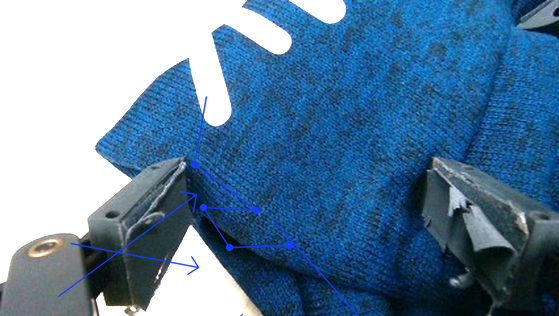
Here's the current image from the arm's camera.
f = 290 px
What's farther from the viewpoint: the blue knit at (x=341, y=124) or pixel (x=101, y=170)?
pixel (x=101, y=170)
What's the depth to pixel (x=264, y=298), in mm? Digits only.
96
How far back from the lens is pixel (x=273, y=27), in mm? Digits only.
128
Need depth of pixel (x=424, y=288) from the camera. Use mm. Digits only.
90
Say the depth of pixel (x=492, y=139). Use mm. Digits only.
97
